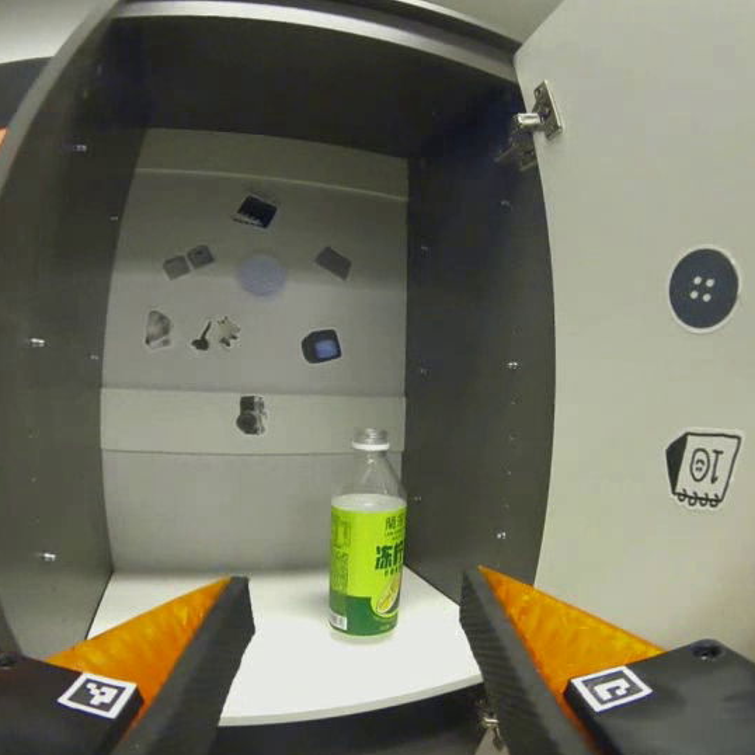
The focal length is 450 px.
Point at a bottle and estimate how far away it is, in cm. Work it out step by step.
Position in the image: (366, 540)
Endpoints: (329, 531), (404, 533)
Size in the image = √((404 − 329)² + (533 − 531)²) = 75 px
Real size ≈ 5.9 cm
Distance = focal length × real size ÷ size in the image = 450 × 5.9 ÷ 75 = 35.4 cm
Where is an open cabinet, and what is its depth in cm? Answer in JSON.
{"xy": [45, 329], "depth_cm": 26.9}
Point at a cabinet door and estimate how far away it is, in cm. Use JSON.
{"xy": [719, 329], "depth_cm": 17.5}
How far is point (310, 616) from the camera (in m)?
0.374
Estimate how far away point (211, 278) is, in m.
0.490
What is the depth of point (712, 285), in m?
0.177
